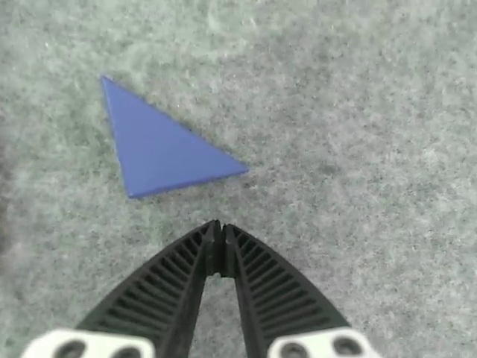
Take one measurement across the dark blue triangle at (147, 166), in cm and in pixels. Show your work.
Physical span ≈ 3.3 cm
Endpoints: (128, 196), (176, 121)
Span in the image = sqrt((176 - 128)^2 + (196 - 121)^2) = 89 px
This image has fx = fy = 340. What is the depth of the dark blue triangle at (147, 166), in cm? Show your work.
Distance from the camera = focal length * physical span / span in the image = 340 * 3.3 / 89 = 12.6 cm
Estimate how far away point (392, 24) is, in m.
0.161
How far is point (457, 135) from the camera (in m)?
0.162
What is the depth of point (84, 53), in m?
0.136
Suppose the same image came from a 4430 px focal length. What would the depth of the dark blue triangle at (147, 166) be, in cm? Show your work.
Distance from the camera = focal length * physical span / span in the image = 4430 * 3.3 / 89 = 164.3 cm
